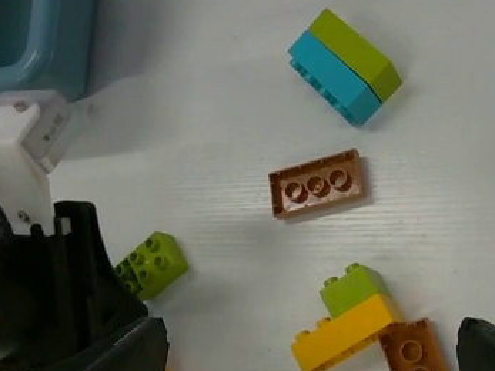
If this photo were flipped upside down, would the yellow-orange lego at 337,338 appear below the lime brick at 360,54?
no
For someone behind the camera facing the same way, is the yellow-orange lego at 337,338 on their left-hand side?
no
